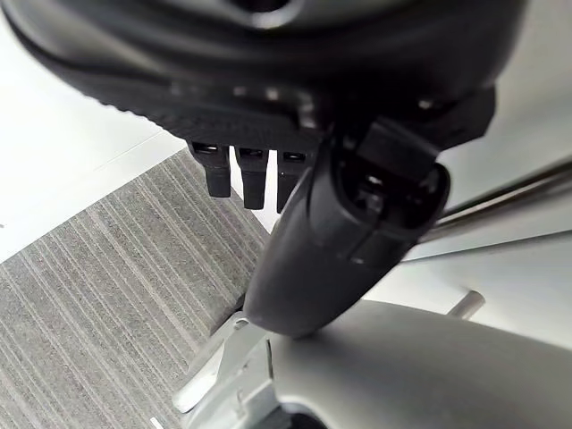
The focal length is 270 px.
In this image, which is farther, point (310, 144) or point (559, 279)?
point (559, 279)

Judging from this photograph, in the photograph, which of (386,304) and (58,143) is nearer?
(386,304)

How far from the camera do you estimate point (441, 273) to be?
162mm

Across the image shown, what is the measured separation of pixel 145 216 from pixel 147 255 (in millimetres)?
89

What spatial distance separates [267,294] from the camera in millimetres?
76

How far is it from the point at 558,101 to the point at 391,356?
82 millimetres

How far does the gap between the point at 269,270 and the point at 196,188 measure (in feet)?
2.075

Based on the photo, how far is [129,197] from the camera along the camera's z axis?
62.3 cm

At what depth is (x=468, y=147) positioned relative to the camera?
0.100 meters

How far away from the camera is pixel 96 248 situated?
591 millimetres

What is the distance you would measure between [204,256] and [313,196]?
61.5 centimetres

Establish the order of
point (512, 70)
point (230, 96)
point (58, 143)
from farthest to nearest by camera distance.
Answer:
point (58, 143)
point (512, 70)
point (230, 96)

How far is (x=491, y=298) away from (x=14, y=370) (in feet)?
2.650

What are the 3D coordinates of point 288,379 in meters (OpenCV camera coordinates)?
(-0.003, 0.041, 0.073)

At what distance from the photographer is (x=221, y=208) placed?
25.50 inches

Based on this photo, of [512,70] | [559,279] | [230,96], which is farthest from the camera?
[559,279]

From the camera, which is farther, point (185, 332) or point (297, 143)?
point (185, 332)

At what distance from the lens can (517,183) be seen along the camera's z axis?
9.5 centimetres

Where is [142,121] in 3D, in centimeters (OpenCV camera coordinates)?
(-29.4, -19.7, 51.4)

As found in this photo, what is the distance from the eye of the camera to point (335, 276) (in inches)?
2.39

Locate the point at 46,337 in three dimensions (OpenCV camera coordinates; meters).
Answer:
(-0.513, 0.229, 0.547)

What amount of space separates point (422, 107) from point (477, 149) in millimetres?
66

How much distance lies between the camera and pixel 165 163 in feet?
2.133
